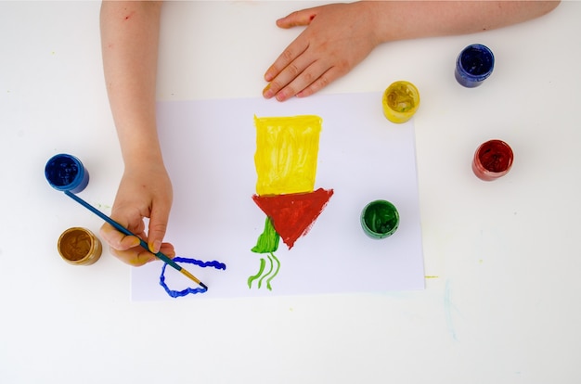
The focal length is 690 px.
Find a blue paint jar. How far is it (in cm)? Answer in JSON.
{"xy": [66, 173], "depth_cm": 69.3}
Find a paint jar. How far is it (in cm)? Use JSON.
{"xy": [79, 247], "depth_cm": 68.0}
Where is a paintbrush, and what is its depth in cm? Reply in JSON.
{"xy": [132, 234], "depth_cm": 60.3}
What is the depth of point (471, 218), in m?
0.679
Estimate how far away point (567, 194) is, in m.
0.678
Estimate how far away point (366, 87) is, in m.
0.707
